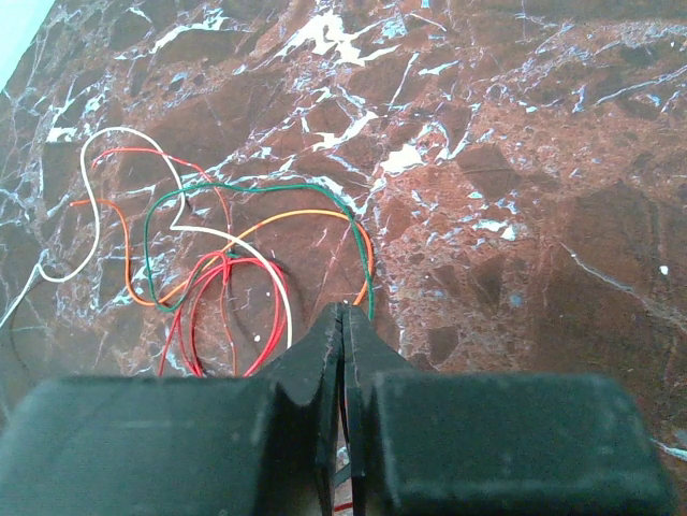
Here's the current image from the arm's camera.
What is the distance between the camera and the surface at <144, 152>?
=> about 333 mm
What is the distance between the camera and the surface at <599, 129>?
=> about 180 mm
What depth would a depth sensor at the camera report for the surface at <642, 203>?
=> about 163 mm
Which is farther out, the surface at <652, 131> or the surface at <335, 83>?
=> the surface at <335, 83>
